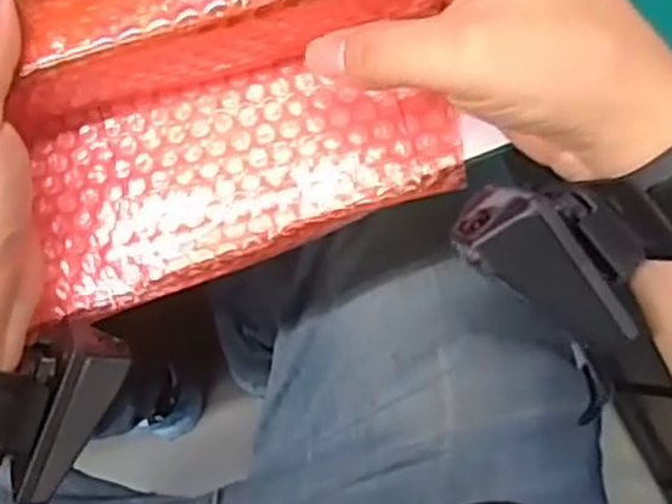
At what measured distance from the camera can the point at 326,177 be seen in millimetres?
336

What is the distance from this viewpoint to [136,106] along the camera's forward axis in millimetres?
338

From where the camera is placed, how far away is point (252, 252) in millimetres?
337

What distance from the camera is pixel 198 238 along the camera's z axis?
0.331 m

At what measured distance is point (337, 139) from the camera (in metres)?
0.339

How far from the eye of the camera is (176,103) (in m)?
0.338

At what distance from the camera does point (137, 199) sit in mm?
333

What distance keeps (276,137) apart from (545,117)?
0.111 meters

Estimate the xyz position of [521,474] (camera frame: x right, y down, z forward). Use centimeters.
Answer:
(9.8, 12.3, 48.0)

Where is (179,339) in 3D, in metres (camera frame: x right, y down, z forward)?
(-0.185, 0.102, 0.941)

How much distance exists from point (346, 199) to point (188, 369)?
2.221ft

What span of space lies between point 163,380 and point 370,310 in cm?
45.3

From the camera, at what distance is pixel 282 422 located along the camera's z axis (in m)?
0.559

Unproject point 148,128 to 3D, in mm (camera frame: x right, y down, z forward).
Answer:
(-79, -52, 336)

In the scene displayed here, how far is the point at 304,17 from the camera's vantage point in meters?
0.295
